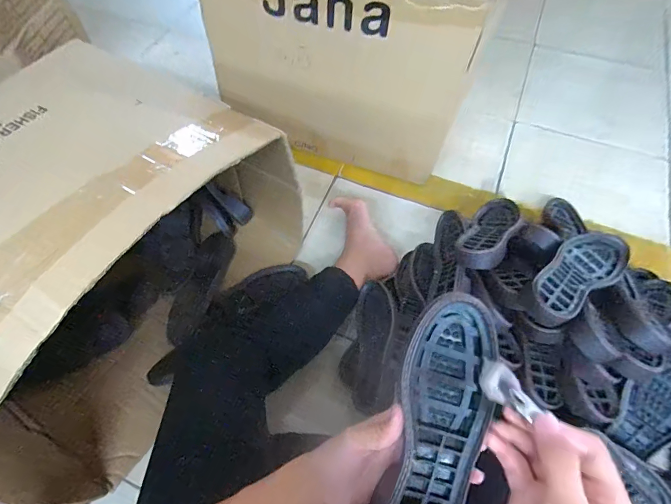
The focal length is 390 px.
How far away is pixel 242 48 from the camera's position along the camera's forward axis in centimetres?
83.9

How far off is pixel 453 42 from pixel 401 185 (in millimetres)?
378

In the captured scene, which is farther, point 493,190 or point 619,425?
point 493,190

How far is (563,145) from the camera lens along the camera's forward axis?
1.143m

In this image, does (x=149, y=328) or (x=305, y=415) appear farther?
(x=305, y=415)

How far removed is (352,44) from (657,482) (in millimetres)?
896

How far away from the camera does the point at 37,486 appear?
549 mm

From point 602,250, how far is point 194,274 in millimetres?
793

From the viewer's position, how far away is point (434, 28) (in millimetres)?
700

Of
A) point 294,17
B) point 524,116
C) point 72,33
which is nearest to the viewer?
point 294,17

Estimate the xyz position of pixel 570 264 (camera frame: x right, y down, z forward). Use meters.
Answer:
(0.385, 0.022, 0.682)

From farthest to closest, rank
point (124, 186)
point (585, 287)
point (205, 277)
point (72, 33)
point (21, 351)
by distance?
point (72, 33), point (205, 277), point (585, 287), point (124, 186), point (21, 351)

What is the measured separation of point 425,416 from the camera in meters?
0.376

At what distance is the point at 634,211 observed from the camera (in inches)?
41.42

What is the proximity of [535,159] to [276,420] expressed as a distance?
3.151 ft

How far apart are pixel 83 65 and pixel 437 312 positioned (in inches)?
27.13

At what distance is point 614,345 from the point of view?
0.596m

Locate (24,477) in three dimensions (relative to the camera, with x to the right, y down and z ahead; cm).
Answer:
(-45.0, 32.5, 52.7)

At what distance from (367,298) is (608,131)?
95.5cm

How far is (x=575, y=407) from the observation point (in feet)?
2.172

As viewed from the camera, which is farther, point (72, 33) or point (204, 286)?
point (72, 33)

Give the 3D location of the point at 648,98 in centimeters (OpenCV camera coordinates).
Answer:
(93.9, -46.4, 126.4)

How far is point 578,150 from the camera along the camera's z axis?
1.137 metres
